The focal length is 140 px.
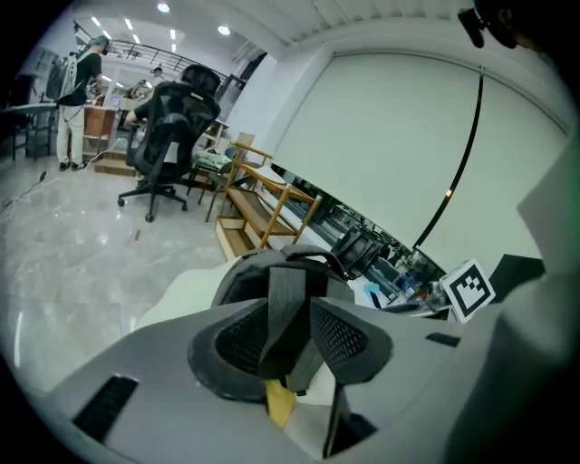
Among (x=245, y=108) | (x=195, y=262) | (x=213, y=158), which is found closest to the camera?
(x=195, y=262)

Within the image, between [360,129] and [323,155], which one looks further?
[323,155]

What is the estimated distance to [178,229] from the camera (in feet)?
2.981

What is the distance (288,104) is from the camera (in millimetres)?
1260

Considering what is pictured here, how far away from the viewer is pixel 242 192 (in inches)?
41.59

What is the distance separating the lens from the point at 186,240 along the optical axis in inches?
34.58

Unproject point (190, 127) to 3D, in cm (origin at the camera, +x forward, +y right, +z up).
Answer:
(71.2, -73.4, 75.1)

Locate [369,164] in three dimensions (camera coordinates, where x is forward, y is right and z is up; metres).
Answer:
(0.865, 0.565, 0.485)

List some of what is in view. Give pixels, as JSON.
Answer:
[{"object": "grey strap", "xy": [286, 304]}]

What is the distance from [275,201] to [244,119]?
5.878 feet

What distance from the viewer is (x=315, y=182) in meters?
1.179

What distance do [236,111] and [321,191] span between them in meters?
2.901

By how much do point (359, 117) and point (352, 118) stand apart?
0.067 m

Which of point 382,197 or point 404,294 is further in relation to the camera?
point 382,197

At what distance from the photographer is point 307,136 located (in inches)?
49.29

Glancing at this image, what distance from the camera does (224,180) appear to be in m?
1.214

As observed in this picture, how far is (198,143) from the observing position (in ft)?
6.645

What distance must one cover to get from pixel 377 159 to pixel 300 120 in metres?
1.044
